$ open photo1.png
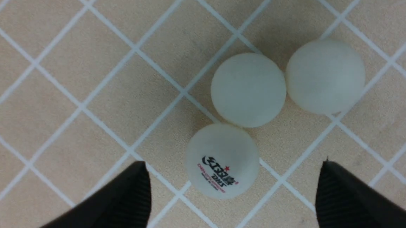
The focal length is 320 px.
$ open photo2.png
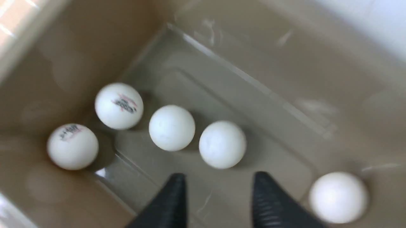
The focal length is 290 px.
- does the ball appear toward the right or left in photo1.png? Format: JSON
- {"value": "right"}
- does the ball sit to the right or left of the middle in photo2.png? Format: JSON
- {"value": "left"}
